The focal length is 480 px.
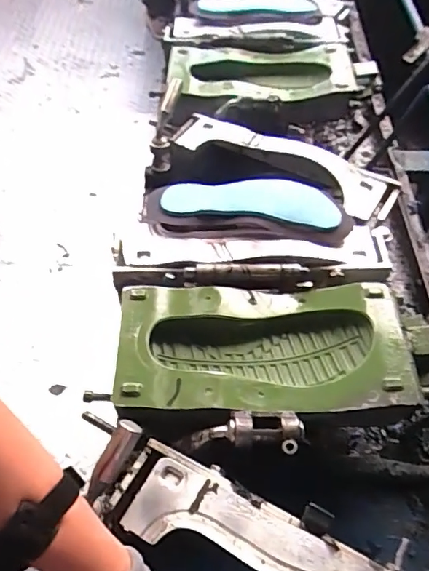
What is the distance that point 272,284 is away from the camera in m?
0.631

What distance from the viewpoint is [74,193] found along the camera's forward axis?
193.4 centimetres

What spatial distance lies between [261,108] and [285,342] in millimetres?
466

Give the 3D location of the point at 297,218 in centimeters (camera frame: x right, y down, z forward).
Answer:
(11.1, -8.8, 65.9)

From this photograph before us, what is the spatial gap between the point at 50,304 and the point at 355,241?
47.21 inches

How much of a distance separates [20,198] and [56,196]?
0.549 ft

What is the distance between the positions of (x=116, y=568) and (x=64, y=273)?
1445 millimetres

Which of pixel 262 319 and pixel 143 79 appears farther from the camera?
pixel 143 79

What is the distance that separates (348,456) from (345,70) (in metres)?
0.686

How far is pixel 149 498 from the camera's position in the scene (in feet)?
1.498

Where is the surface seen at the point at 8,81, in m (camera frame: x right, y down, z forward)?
(-1.004, -0.988, 2.389)

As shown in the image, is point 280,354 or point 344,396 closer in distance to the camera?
point 344,396

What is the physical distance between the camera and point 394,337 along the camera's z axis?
571mm

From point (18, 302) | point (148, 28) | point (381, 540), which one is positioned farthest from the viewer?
point (148, 28)

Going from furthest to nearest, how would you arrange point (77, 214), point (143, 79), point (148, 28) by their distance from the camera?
point (148, 28) → point (143, 79) → point (77, 214)

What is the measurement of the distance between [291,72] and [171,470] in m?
0.830

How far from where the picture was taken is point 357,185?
774 mm

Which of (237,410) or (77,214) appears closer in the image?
(237,410)

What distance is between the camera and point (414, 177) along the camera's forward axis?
1.186 metres

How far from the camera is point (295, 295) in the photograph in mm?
628

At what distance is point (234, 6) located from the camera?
1077 millimetres

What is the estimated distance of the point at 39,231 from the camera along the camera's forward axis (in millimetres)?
1805

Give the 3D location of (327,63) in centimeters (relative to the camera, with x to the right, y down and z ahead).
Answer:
(21.3, -41.7, 95.9)
